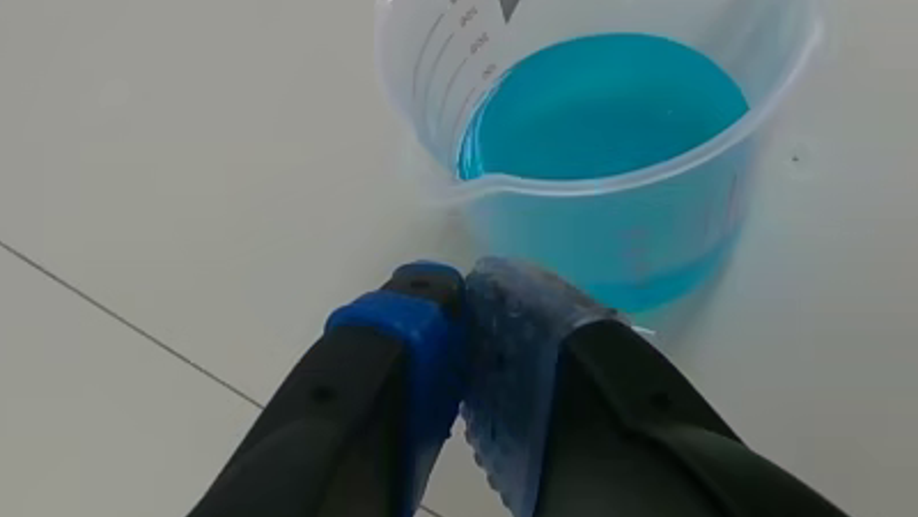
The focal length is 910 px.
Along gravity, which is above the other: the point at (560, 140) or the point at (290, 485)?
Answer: point at (290, 485)
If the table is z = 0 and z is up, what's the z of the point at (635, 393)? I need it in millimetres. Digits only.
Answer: 153
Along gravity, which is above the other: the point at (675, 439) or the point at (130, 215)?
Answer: point at (675, 439)
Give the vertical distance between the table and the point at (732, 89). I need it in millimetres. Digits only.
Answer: 31
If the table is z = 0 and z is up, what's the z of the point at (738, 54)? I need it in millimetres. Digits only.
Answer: 36
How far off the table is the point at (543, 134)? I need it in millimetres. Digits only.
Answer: 19
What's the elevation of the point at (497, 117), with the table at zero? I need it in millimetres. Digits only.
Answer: 25
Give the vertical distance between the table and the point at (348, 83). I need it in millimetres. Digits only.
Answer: 0
